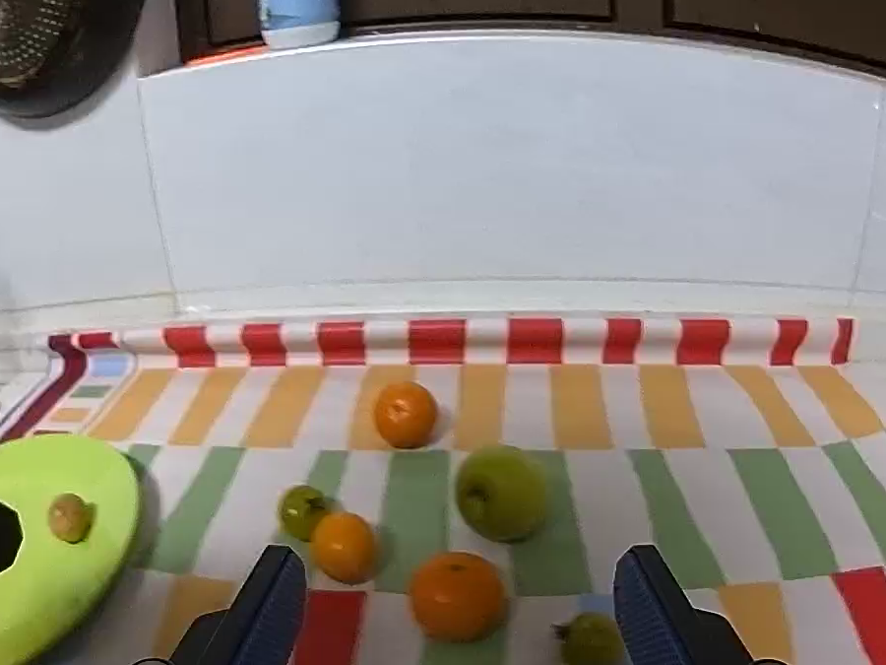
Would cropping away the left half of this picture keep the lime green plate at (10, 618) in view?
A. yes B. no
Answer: B.
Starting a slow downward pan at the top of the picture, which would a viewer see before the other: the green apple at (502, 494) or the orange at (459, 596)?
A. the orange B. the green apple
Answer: B.
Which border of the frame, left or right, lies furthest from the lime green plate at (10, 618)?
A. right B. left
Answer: A.
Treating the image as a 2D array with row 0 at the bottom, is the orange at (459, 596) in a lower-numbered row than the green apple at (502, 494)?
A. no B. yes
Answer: B.
